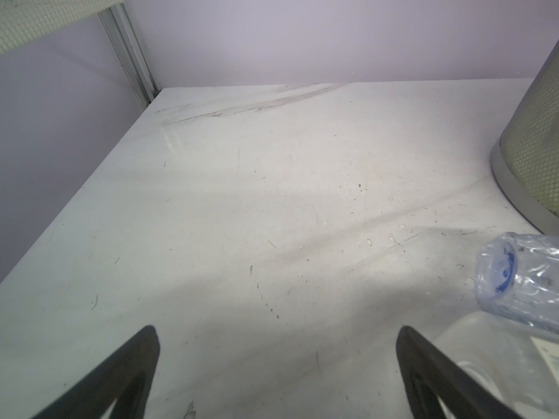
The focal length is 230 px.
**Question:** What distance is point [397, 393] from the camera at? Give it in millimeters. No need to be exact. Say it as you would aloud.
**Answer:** one hundred thirty-one millimetres

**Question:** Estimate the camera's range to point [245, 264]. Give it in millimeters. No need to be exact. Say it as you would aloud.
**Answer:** one hundred eighty-seven millimetres

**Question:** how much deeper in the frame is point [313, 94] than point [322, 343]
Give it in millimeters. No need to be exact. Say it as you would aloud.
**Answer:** two hundred five millimetres

